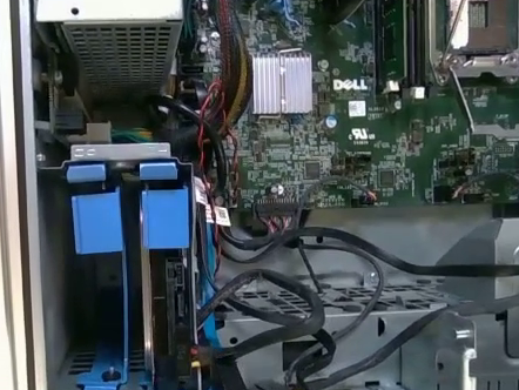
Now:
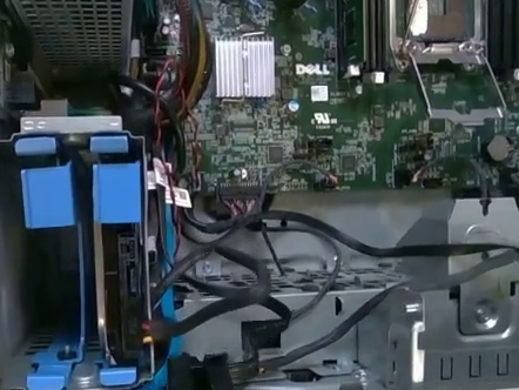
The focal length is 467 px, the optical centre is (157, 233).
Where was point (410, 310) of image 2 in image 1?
[460, 336]
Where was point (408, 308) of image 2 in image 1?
[458, 334]
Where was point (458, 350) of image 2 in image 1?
[506, 373]
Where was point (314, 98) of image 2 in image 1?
[351, 113]
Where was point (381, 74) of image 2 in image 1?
[420, 89]
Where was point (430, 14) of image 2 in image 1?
[471, 27]
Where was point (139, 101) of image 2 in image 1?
[175, 118]
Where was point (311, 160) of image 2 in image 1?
[348, 176]
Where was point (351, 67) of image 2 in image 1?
[390, 82]
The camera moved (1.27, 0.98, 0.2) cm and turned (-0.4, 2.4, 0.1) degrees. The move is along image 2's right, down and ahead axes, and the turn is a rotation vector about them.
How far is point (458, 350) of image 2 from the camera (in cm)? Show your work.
Match in image 1: (506, 373)
Lens distortion: too large to triangulate
Depth by eye ~ 28.6 cm
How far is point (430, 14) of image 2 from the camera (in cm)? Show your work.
Match in image 1: (471, 27)
Lens distortion: too large to triangulate
Depth by eye ~ 35.3 cm
